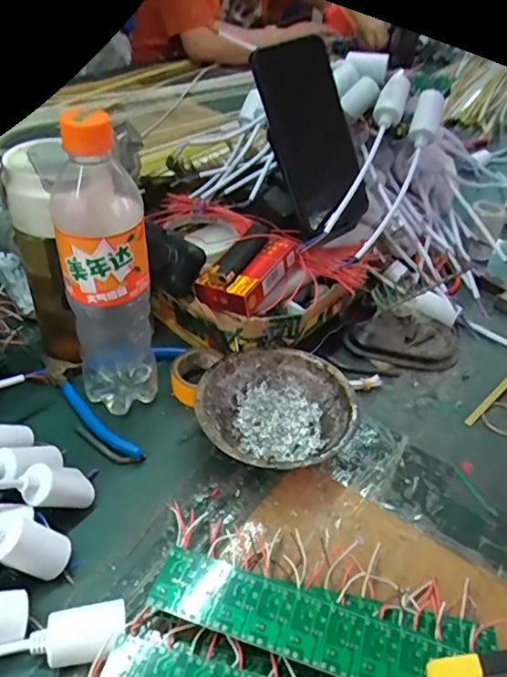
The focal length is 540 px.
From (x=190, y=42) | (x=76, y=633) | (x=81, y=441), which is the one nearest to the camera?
(x=76, y=633)

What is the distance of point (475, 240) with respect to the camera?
65.9 cm

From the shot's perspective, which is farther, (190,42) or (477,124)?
(190,42)

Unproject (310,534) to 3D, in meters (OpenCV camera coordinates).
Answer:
(0.040, 0.139, 0.385)

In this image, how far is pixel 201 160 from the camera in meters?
0.765

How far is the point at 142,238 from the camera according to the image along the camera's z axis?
1.232 ft

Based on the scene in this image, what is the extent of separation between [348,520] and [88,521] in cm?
18.7

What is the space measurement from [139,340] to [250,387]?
0.346ft

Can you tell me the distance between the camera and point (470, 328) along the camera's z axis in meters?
0.585

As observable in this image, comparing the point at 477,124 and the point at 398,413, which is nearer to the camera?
the point at 398,413

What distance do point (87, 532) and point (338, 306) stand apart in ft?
1.013

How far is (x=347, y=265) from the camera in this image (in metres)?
0.502

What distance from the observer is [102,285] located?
14.71 inches

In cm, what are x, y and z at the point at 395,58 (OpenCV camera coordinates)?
(38.0, -74.9, 145.3)

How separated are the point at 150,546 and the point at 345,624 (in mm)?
142

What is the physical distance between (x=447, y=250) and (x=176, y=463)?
1.267ft

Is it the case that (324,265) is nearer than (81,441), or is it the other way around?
(81,441)

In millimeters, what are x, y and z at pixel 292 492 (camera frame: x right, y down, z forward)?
(29, 117, 412)

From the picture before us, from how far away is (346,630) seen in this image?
0.309m

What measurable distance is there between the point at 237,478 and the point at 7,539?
6.54 inches

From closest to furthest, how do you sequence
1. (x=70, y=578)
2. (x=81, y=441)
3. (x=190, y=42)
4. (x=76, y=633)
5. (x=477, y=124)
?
(x=76, y=633), (x=70, y=578), (x=81, y=441), (x=477, y=124), (x=190, y=42)

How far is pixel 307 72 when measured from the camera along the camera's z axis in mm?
470

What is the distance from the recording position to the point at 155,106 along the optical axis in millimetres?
1065
